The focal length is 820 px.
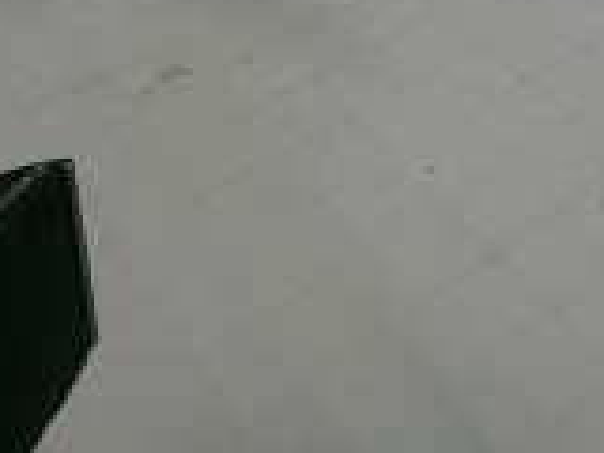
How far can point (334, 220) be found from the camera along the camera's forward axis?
20.5cm

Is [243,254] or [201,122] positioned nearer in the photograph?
[243,254]

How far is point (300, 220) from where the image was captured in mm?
206

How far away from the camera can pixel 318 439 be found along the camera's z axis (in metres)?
0.172

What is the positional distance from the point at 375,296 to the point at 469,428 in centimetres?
3.7

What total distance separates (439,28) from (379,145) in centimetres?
5.1

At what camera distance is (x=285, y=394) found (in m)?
0.179

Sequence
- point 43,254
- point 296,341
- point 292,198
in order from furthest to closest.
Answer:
point 292,198
point 296,341
point 43,254

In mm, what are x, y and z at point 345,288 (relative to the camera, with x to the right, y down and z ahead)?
(11, 14, 193)

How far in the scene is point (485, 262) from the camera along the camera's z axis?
19.2 cm

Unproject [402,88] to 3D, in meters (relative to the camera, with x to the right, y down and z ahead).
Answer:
(0.029, -0.039, 0.230)

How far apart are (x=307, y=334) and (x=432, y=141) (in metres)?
0.065

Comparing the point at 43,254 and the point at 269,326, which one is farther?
the point at 269,326

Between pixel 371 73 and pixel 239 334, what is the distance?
8.9 cm

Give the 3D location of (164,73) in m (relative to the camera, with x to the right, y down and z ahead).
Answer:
(-0.040, -0.045, 0.243)

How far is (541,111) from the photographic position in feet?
0.718

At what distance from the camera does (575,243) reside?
0.192m

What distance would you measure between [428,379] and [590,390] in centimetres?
3.4

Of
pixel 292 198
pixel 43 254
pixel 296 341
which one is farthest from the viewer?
pixel 292 198

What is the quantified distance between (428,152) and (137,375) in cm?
9.0

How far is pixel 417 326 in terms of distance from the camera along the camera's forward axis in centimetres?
18.4

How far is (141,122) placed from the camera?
0.232 meters

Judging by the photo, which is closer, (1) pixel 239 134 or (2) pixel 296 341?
(2) pixel 296 341
